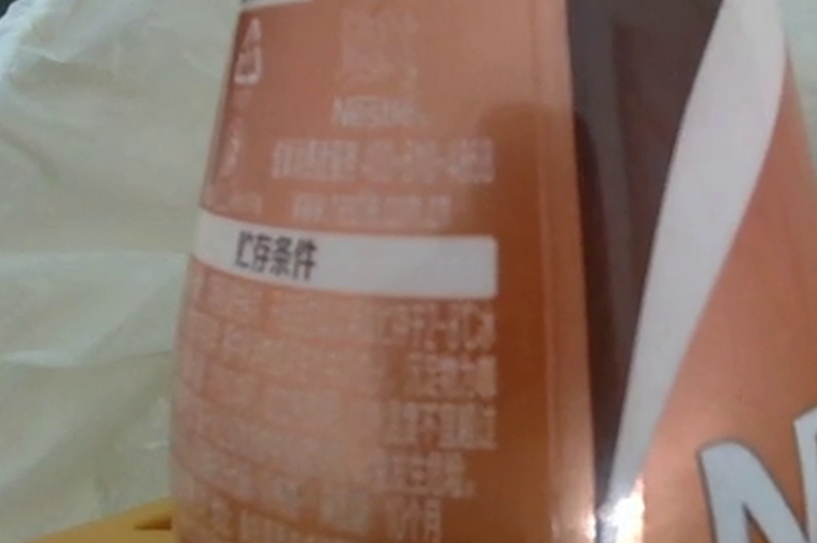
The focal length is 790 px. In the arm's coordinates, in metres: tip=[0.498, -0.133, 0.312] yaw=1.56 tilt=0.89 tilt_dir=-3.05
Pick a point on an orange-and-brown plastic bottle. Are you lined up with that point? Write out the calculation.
Orange-and-brown plastic bottle: at (457, 248)
Going straight down, the gripper lands at: (513, 508)
Offset right in the picture ~ 0.002 m
Offset up in the picture ~ 0.012 m
Picture right, in the arm's axes = (cos(yaw), sin(yaw)) = (cos(1.56), sin(1.56)) = (0.011, 1.000)
Picture up, in the arm's axes = (-sin(yaw), cos(yaw)) = (-1.000, 0.011)
Move = offset right * picture right + offset up * picture up = 0.002 * (0.011, 1.000) + 0.012 * (-1.000, 0.011) = (-0.012, 0.002) m
New position = tip + move = (0.498, -0.133) + (-0.012, 0.002) = (0.486, -0.131) m
Length of the move = sqrt((-0.012)**2 + 0.002**2) = 0.012 m
Lined up (within 0.02 m)? 0.012 < 0.02, so yes
